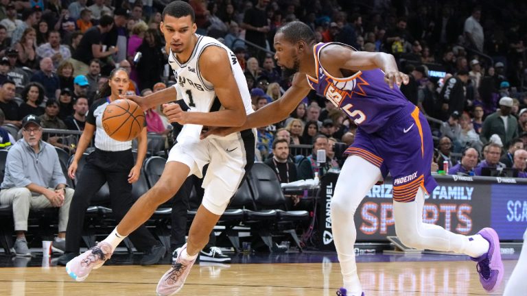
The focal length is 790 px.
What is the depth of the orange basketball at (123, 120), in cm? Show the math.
Edges: (101, 120), (145, 120)
True size ≈ 30.6 cm
Size in pixels = 145 − 101 = 44 px
Distance = focal length × true size / size in pixels = 790 × 30.6 / 44 = 549.4 cm
